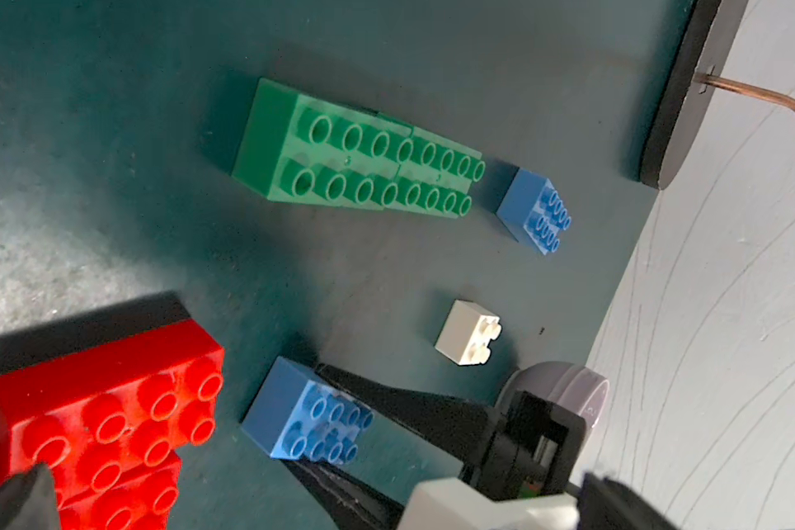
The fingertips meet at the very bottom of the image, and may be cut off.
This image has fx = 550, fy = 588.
Prompt: Determine the left-right offset of the blue brick at (305, 421) from the fingertips.
Response: 6 millimetres left

Prompt: Determine the left-right offset of the green building block at (322, 153) from the fingertips.
Response: 1 millimetre right

Prompt: How far must the jaws travel forward to reach the level of the green building block at (322, 153)?
Options: 201 millimetres | 99 millimetres | 48 millimetres
Response: 99 millimetres

Prompt: Determine if the end effector, advanced 70 millimetres along its pointing direction, would still be short of the blue brick at (305, 421).
Options: No | Yes
Response: Yes

